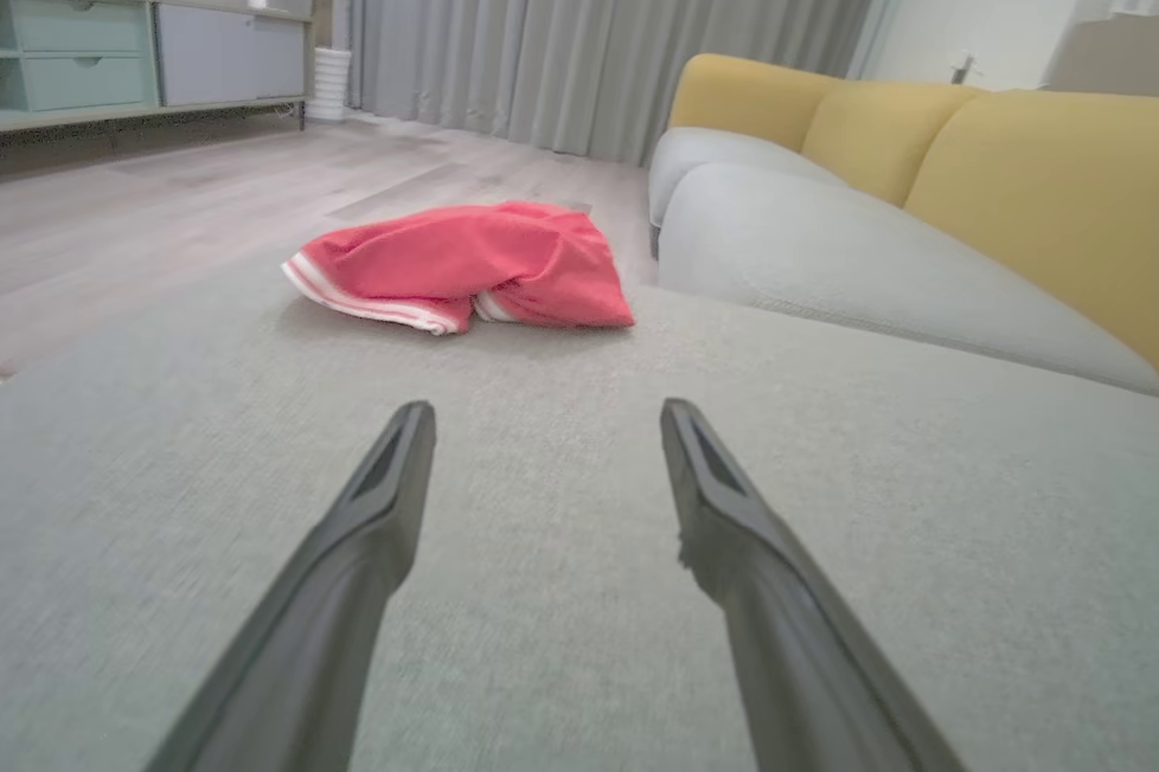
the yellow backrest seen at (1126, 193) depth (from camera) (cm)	84.1
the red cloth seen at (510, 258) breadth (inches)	2.9
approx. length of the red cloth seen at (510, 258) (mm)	200
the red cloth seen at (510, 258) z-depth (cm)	33.9
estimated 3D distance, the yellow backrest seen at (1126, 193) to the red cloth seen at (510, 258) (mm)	1057
